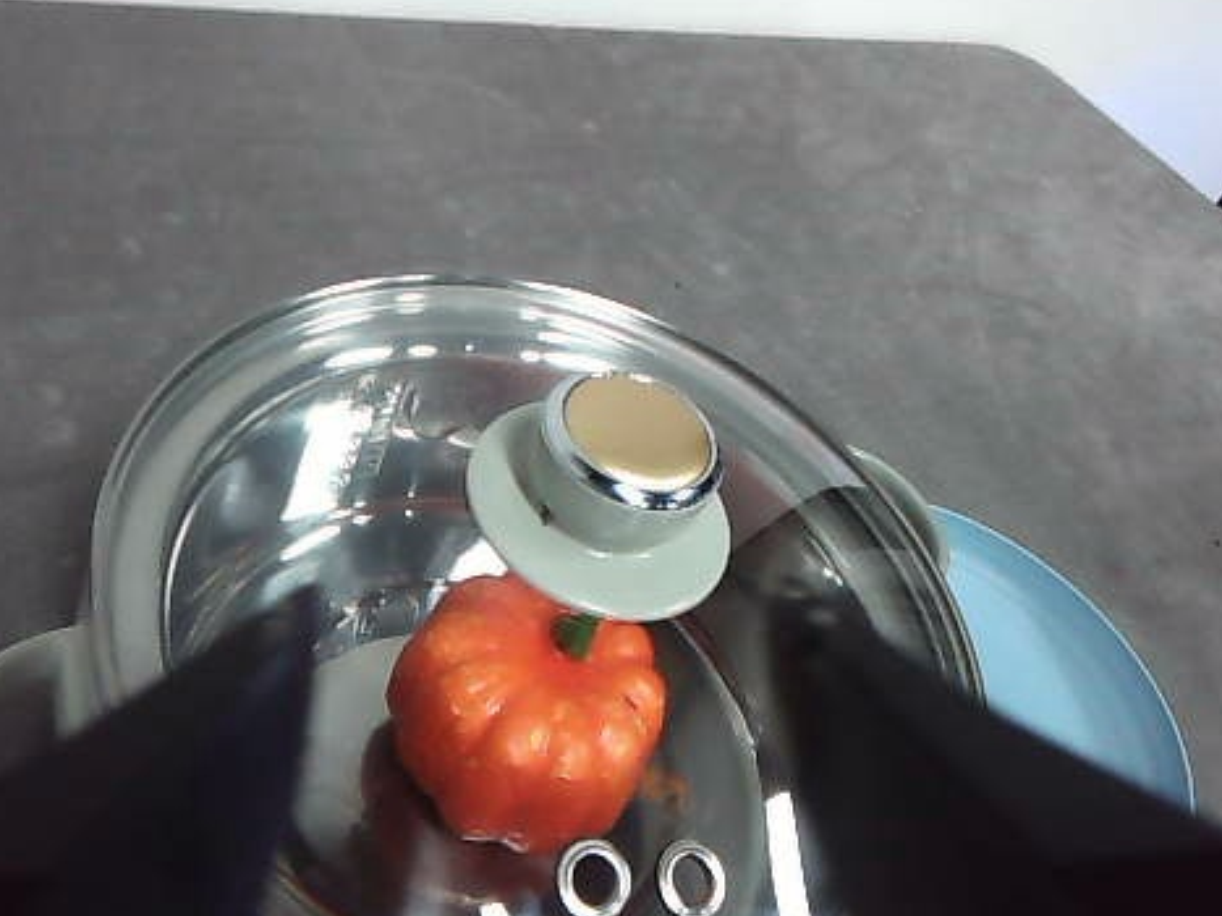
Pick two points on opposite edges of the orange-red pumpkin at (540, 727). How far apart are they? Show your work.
Actual size ≈ 7.5 cm
Opposite edges: (396, 670), (646, 770)
Apparent size = √((646 - 396)² + (770 - 670)²) = 269 px
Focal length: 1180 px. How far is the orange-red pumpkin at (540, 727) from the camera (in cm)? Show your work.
Depth = focal length · actual size / apparent size = 1180 · 7.5 / 269 = 32.9 cm
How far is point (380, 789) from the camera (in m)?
0.377
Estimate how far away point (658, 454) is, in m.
0.282
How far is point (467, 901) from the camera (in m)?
0.360
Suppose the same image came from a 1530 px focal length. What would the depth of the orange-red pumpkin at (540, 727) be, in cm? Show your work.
Depth = focal length · actual size / apparent size = 1530 · 7.5 / 269 = 42.7 cm
